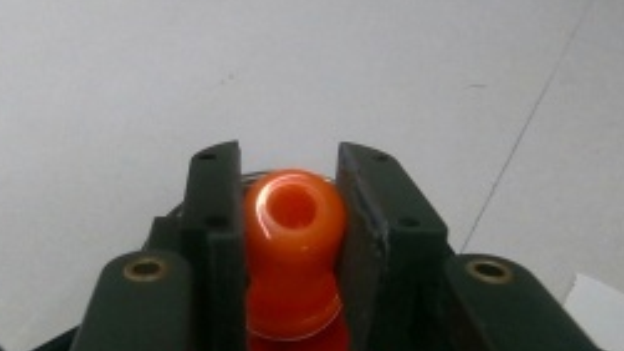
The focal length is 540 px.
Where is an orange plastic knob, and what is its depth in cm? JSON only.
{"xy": [292, 202], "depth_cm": 10.3}
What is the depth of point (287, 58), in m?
0.177
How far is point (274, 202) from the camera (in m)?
0.102
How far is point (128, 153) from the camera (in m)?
0.156
